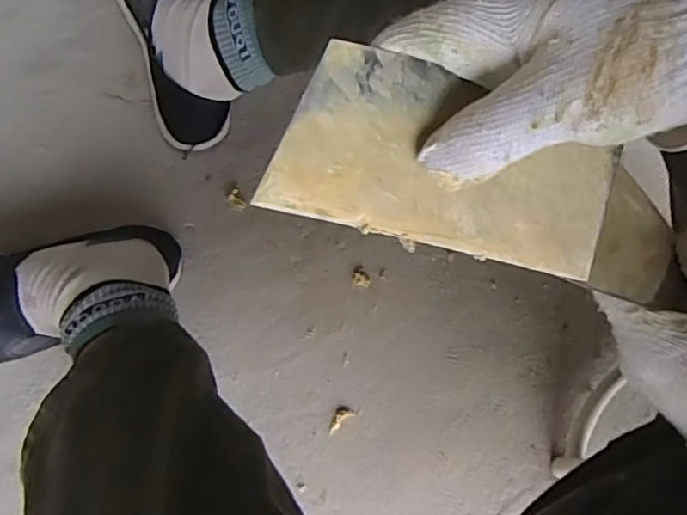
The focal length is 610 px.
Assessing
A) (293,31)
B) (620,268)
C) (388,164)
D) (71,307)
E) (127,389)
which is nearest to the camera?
(388,164)

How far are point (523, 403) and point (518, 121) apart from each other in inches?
15.38

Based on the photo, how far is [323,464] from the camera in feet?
1.724

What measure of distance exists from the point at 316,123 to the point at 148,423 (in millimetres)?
204

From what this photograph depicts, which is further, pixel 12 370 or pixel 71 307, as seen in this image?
pixel 12 370

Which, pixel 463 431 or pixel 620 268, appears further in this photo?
pixel 463 431

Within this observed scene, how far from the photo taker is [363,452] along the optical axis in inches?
20.93

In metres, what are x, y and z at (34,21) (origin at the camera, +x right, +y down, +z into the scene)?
(-0.333, -0.254, 0.619)

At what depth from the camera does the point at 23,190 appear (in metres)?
0.573

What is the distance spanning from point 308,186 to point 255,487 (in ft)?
0.549

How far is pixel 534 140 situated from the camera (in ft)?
0.723

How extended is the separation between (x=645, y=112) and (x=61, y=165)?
20.98 inches

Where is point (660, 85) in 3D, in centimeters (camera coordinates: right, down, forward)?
(10.6, -5.8, 20.9)

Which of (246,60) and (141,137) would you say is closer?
(246,60)

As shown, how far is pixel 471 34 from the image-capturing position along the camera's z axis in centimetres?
23.0

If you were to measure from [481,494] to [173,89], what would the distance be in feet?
1.461

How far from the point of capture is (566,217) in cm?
25.5

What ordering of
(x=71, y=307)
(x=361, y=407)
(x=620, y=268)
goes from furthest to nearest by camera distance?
(x=361, y=407) > (x=71, y=307) > (x=620, y=268)

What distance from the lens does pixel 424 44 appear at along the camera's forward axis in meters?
0.237

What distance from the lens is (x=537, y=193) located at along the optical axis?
0.254 meters

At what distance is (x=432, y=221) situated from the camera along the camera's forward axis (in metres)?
0.258

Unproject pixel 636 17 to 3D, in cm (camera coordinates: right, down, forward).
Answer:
(9.8, -8.1, 20.7)

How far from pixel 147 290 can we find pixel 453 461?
296 mm
